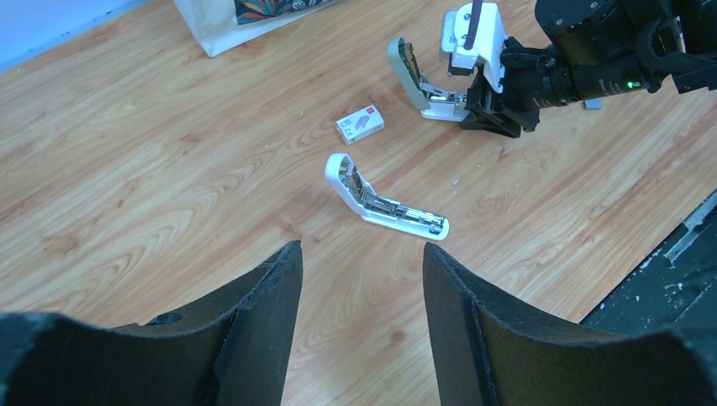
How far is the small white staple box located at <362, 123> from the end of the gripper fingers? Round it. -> 34 cm
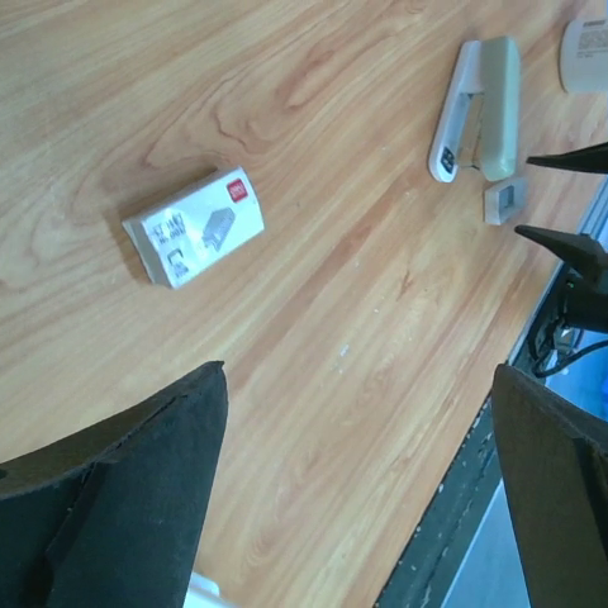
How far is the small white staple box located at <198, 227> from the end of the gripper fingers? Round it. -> 11 cm
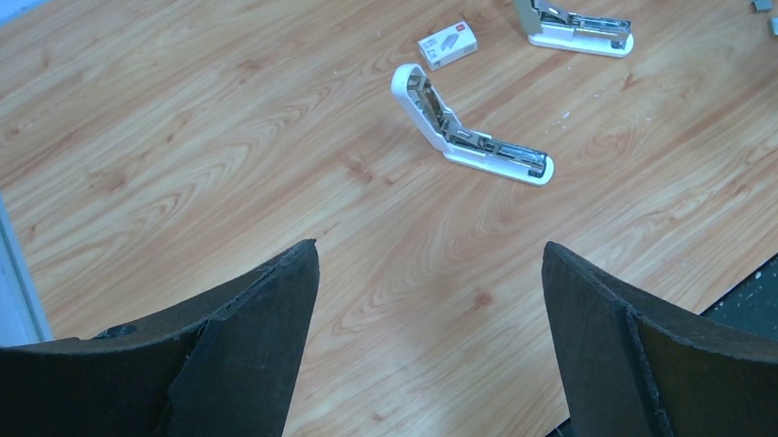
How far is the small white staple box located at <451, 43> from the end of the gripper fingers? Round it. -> 35 cm
